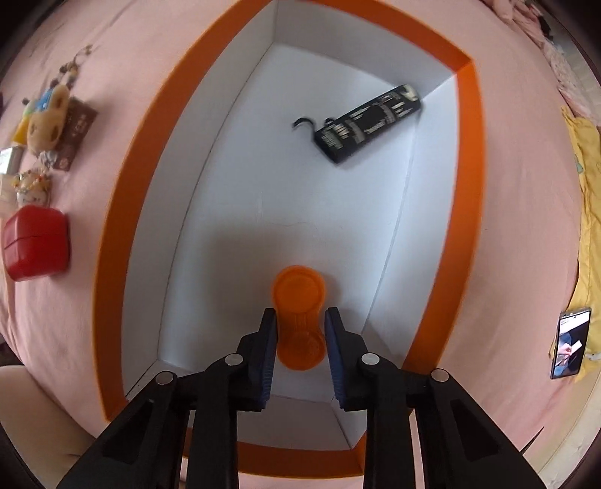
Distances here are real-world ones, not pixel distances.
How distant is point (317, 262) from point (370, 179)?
0.063 m

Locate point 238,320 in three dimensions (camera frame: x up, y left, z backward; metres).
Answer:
(-0.039, 0.037, -0.134)

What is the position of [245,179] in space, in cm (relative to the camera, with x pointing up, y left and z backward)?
(4.6, 3.3, -13.3)

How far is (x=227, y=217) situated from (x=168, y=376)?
0.316 feet

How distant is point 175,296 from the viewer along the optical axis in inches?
5.18

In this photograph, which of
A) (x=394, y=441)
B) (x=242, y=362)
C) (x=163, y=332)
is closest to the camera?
(x=394, y=441)

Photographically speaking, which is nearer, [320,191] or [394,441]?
[394,441]

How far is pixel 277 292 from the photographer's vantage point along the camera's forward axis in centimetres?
10.8

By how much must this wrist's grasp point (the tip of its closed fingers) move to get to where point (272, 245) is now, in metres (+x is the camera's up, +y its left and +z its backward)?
(0.043, 0.017, -0.005)

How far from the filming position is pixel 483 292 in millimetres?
143

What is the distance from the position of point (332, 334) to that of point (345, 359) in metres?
0.018

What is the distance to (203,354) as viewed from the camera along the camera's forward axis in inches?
5.27

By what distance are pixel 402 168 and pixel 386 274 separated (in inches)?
2.83

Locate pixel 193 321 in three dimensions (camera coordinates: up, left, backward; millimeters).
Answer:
(-42, 68, -133)

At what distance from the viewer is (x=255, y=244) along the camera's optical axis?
0.441 ft

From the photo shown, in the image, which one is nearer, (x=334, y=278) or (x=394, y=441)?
(x=394, y=441)

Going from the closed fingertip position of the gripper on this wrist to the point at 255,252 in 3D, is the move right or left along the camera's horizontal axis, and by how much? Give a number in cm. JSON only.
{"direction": "left", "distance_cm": 2.7}

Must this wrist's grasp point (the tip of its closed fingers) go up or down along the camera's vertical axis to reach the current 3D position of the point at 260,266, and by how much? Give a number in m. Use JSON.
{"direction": "up", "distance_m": 0.030}

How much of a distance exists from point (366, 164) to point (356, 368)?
11.9cm

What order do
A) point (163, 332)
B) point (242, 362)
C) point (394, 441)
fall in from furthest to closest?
point (163, 332) → point (242, 362) → point (394, 441)

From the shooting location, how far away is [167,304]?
0.430 feet

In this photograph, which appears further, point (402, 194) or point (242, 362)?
point (402, 194)

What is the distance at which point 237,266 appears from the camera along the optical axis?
13.4cm

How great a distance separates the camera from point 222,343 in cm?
13.4

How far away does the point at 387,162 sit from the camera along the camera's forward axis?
13.6 cm

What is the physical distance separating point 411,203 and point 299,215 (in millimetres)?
69

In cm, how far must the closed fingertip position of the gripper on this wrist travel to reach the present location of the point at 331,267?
3.5
